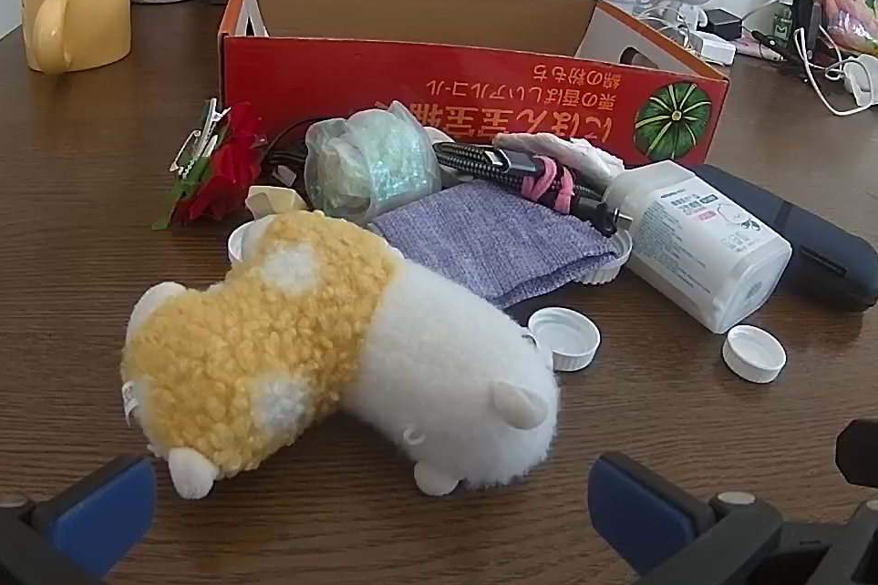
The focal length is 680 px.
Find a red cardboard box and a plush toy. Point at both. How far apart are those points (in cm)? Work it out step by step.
Red cardboard box: at (475, 59), depth: about 37.1 cm
Plush toy: at (323, 318), depth: about 20.1 cm
Offset across the image: about 15.8 cm
Depth offset = 37.1 - 20.1 = 17.0 cm
Straight-line distance = sqrt(offset across the image^2 + depth offset^2) = sqrt(15.8^2 + 17.0^2) = 23.2 cm
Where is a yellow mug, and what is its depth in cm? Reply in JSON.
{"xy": [75, 9], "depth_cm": 47.4}
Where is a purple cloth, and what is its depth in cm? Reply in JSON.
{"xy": [480, 236], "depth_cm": 28.5}
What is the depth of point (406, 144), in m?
0.30
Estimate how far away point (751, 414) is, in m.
0.25
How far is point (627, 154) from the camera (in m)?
0.42
